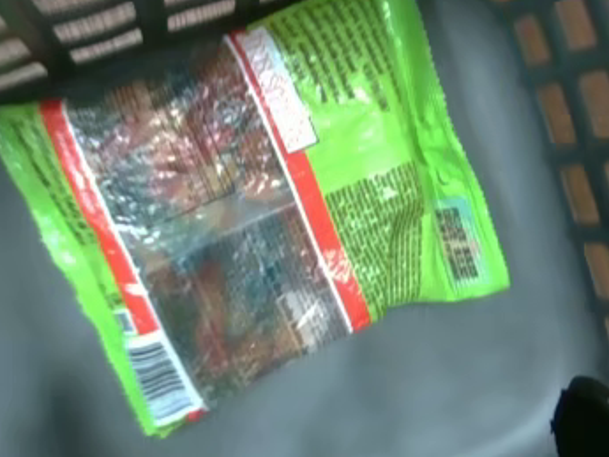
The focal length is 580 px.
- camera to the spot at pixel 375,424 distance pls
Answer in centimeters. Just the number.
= 25.7
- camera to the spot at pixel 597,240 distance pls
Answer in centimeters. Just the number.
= 24.5
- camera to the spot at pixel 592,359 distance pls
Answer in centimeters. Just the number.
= 26.5
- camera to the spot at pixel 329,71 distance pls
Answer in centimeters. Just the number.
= 22.0
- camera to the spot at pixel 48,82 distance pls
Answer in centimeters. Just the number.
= 20.1
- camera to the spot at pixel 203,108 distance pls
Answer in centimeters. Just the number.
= 21.3
